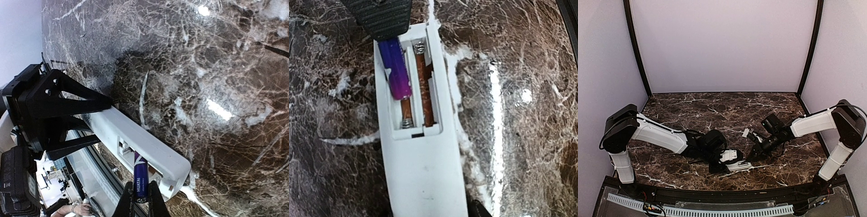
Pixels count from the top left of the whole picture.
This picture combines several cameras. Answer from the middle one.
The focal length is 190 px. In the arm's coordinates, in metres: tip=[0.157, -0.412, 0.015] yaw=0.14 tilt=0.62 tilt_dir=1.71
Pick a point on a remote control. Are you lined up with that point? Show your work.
Remote control: at (426, 186)
Where the gripper would land if lowered vertically: (434, 209)
Offset right in the picture ≈ -0.003 m
Offset up in the picture ≈ 0.018 m
Picture right, in the arm's axes = (cos(yaw), sin(yaw)) = (cos(0.14), sin(0.14)) = (0.990, 0.140)
Picture up, in the arm's axes = (-sin(yaw), cos(yaw)) = (-0.140, 0.990)
Move = offset right * picture right + offset up * picture up = -0.003 * (0.990, 0.140) + 0.018 * (-0.140, 0.990) = (-0.005, 0.017) m
New position = tip + move = (0.157, -0.412) + (-0.005, 0.017) = (0.152, -0.395) m
Length of the move = sqrt((-0.005)^2 + 0.017^2) = 0.018 m
Lined up (within 0.02 m)? 0.018 < 0.02, so yes
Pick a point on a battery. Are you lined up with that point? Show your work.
Battery: at (395, 69)
Where the gripper would land if lowered vertically: (434, 209)
Offset right in the picture ≈ -0.016 m
Offset up in the picture ≈ 0.069 m
Picture right, in the arm's axes = (cos(yaw), sin(yaw)) = (cos(0.14), sin(0.14)) = (0.990, 0.140)
Picture up, in the arm's axes = (-sin(yaw), cos(yaw)) = (-0.140, 0.990)
Move = offset right * picture right + offset up * picture up = -0.016 * (0.990, 0.140) + 0.069 * (-0.140, 0.990) = (-0.026, 0.066) m
New position = tip + move = (0.157, -0.412) + (-0.026, 0.066) = (0.131, -0.346) m
Length of the move = sqrt((-0.026)^2 + 0.066^2) = 0.071 m
Lined up (within 0.02 m)? 0.071 >= 0.02, so no
